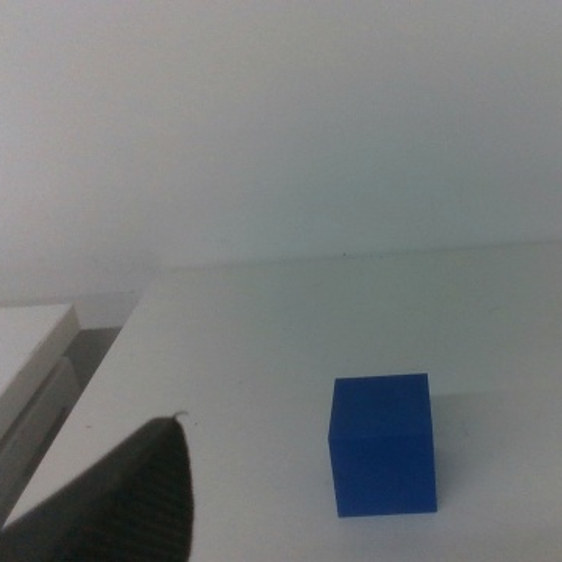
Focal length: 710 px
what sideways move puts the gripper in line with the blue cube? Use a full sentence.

The lateral offset of the blue cube from the gripper fingertips is 0.2 cm left.

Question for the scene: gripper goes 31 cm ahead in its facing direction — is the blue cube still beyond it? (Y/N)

N

